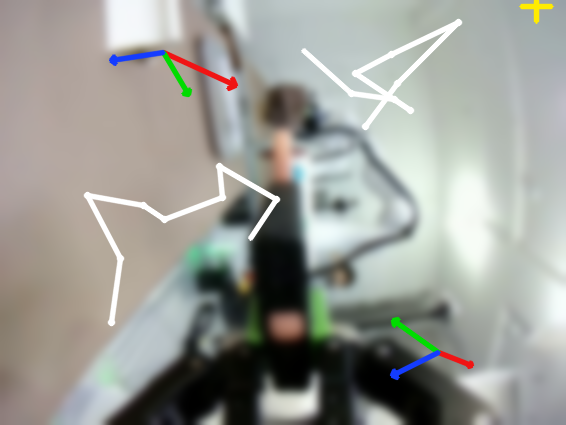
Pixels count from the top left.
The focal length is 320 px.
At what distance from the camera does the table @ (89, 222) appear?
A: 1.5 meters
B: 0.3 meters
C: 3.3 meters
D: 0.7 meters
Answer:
B
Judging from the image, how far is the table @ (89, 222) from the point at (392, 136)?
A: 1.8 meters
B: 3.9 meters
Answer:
B
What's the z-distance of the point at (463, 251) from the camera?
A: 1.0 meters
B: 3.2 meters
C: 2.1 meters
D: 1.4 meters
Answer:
B
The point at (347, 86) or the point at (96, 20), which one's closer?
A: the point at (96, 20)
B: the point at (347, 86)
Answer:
A
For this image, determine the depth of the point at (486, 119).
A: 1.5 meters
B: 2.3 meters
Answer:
B
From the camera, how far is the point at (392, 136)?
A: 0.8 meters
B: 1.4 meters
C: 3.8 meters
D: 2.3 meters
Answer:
C
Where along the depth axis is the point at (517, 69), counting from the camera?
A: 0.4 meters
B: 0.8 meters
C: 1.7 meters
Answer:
C
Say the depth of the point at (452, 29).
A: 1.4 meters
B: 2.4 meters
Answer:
B
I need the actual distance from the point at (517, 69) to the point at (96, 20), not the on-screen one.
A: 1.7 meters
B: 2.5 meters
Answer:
B
